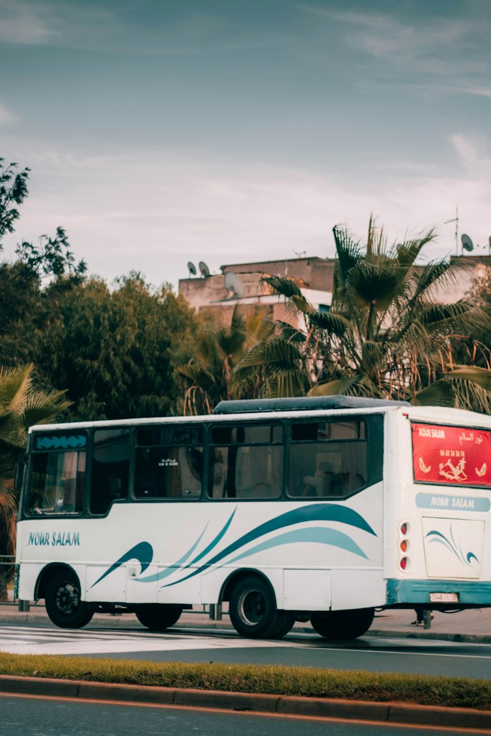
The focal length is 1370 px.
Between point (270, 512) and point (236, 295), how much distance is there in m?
58.6

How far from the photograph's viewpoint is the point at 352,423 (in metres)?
18.7

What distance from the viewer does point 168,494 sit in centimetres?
2078

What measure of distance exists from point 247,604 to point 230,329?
19.6 metres

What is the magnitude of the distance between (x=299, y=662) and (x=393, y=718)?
4.97 meters

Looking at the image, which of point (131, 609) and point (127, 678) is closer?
point (127, 678)

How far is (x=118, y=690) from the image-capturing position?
11.7 meters

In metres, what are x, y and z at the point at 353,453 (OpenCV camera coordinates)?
(1.47, 1.16, 18.66)

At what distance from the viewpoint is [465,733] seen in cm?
974

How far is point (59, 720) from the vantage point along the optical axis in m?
10.5

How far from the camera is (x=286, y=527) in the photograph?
62.8ft

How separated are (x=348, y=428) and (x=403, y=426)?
0.79 metres

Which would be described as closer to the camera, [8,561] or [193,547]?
[193,547]

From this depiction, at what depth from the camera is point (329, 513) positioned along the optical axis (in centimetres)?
1874

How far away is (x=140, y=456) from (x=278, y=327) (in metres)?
7.47

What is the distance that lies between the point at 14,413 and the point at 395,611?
871cm

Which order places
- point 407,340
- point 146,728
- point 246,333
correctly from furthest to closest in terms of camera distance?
1. point 246,333
2. point 407,340
3. point 146,728

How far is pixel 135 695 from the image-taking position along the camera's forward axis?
1164 centimetres

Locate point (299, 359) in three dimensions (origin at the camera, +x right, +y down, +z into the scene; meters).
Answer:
(1.01, -0.16, 25.54)

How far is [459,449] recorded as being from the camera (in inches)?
758

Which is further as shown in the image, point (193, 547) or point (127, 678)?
point (193, 547)

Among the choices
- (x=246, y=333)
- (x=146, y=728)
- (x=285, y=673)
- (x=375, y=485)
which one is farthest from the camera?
(x=246, y=333)

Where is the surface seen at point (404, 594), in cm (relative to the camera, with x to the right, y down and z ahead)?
(209, 299, 1808)
